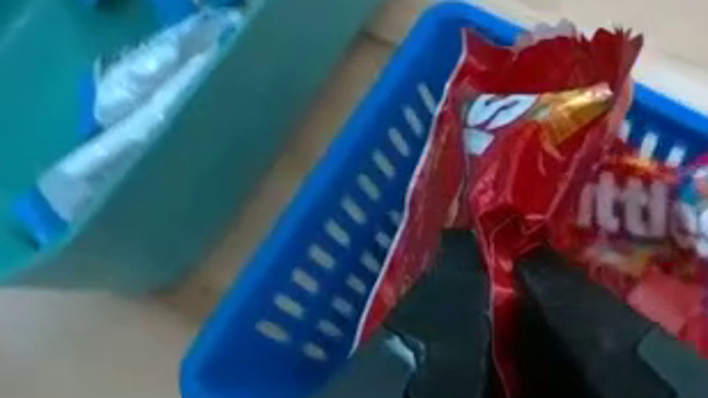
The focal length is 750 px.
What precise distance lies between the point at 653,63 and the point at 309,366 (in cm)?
13.7

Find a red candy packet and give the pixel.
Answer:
[509,159]

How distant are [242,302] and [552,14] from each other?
137 millimetres

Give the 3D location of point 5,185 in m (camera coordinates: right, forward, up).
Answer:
(-0.114, 0.262, 0.005)

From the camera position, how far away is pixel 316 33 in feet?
0.678

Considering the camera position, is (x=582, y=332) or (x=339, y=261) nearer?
(x=582, y=332)

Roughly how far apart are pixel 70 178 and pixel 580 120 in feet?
0.553

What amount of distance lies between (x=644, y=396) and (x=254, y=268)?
123 millimetres

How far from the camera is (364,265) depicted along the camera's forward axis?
206 millimetres

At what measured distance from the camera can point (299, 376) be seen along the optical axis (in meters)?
0.201

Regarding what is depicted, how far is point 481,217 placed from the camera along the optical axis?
10.5 cm

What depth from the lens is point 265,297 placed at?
17.7cm

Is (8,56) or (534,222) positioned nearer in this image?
(534,222)

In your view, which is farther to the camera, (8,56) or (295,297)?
(8,56)

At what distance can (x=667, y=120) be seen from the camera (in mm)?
160

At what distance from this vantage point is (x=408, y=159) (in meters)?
0.199

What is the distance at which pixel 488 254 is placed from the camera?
3.78 inches

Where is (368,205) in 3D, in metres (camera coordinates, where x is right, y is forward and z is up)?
(0.004, 0.194, -0.002)
